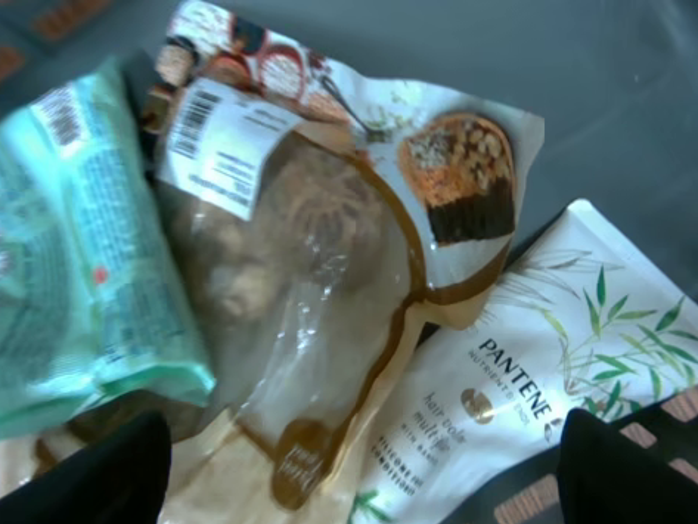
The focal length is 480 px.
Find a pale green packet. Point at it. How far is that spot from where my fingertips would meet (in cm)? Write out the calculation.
Where the fingertips would meet: at (353, 436), depth ~ 9.5 cm
Pale green packet: at (87, 337), depth ~ 14.8 cm
Ahead = object depth - fingertip depth = 14.8 - 9.5 = 5.3 cm
Right of the fingertips ~ -8.3 cm
Down from the fingertips ~ -1.2 cm
Distance = sqrt(ahead**2 + right**2 + down**2) = sqrt(5.3**2 + (-8.3)**2 + (-1.2)**2) = 9.9 cm
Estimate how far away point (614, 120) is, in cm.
18.3
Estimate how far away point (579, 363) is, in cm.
15.5
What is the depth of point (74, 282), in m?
0.157
